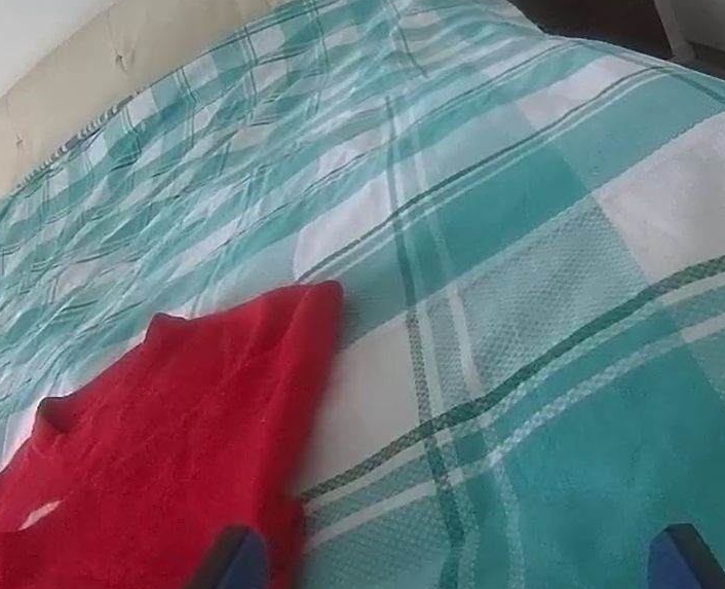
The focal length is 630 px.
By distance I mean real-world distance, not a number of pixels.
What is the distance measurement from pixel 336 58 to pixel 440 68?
0.619 m

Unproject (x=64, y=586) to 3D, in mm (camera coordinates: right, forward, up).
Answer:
(-157, 271, -140)

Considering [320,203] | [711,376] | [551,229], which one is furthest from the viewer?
[320,203]

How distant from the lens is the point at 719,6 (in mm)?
1383

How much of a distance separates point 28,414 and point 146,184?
35.08 inches

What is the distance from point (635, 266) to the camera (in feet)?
0.707

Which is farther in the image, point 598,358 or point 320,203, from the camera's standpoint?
point 320,203

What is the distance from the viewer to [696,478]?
14.7cm

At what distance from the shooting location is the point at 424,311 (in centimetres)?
28.4

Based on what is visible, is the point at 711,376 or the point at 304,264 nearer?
the point at 711,376

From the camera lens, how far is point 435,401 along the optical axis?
0.238 m

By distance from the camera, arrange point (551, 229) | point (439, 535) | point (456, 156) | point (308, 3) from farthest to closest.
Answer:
point (308, 3) > point (456, 156) > point (551, 229) > point (439, 535)

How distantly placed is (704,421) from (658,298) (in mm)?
54

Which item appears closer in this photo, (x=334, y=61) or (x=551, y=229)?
(x=551, y=229)

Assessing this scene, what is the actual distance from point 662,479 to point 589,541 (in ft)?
0.087

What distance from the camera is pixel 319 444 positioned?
0.261 meters

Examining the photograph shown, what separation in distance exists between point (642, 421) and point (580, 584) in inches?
2.07

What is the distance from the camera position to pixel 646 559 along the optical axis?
139mm

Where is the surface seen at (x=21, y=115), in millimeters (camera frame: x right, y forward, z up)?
(-1068, 1706, 571)

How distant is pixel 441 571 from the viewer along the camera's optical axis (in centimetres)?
18.0

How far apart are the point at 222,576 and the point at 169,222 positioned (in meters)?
0.833

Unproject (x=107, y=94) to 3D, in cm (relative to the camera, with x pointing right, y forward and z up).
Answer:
(-72.6, 162.0, 57.0)

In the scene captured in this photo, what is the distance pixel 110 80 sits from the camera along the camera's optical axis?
5.296 ft
